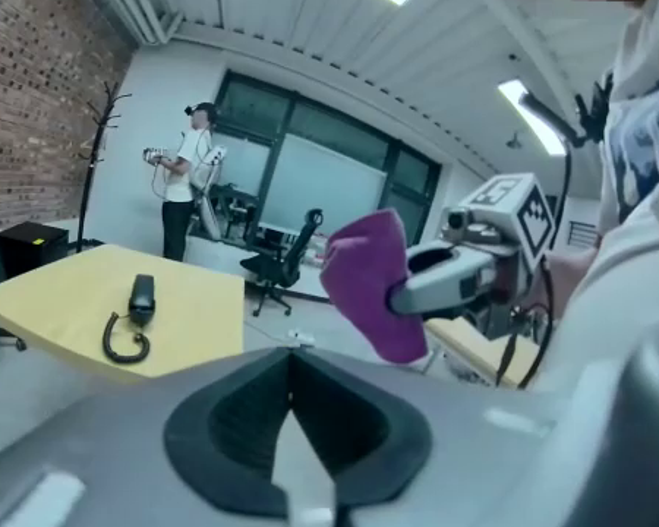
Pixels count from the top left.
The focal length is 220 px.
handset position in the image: (141,297)
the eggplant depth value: No eggplant visible
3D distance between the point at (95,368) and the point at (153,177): 259 cm
